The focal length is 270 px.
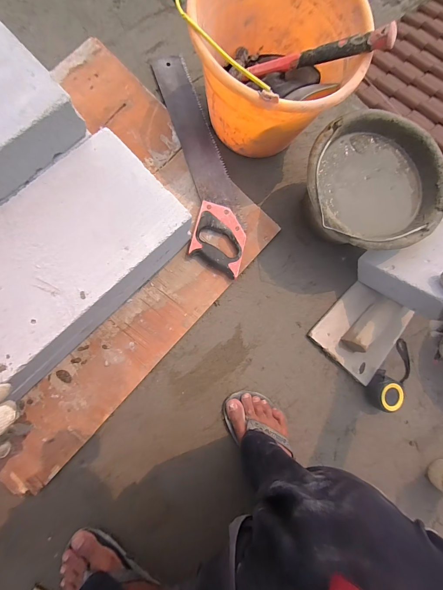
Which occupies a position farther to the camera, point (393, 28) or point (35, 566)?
point (35, 566)

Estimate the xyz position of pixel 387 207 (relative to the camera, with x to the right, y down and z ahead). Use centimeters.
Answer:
(31.2, -16.5, 51.4)

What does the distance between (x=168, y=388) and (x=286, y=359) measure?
0.260 meters

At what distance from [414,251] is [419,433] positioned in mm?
408

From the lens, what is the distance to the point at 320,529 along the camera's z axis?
0.181m

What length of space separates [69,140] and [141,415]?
0.505 metres

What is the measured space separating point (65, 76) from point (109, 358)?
0.596 meters

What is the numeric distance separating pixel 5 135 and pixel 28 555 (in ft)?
2.311

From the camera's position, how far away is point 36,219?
0.411 m

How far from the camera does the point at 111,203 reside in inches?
16.80

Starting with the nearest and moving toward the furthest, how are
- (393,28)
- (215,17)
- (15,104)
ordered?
(15,104) → (393,28) → (215,17)

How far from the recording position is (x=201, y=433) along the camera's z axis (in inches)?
22.29

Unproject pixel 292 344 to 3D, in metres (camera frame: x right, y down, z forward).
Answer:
(0.156, 0.109, 0.602)

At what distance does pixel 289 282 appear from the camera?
619 millimetres

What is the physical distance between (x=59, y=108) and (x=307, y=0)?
48.8 centimetres

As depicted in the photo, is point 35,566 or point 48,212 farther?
point 35,566

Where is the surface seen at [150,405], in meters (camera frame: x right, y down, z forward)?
(-0.146, 0.227, 0.559)

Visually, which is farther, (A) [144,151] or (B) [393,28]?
(A) [144,151]

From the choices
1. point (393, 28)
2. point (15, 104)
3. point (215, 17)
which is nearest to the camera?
point (15, 104)

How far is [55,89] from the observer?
357 mm

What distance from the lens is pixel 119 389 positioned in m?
0.545

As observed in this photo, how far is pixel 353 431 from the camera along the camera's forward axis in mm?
601

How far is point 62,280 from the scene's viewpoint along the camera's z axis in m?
0.409
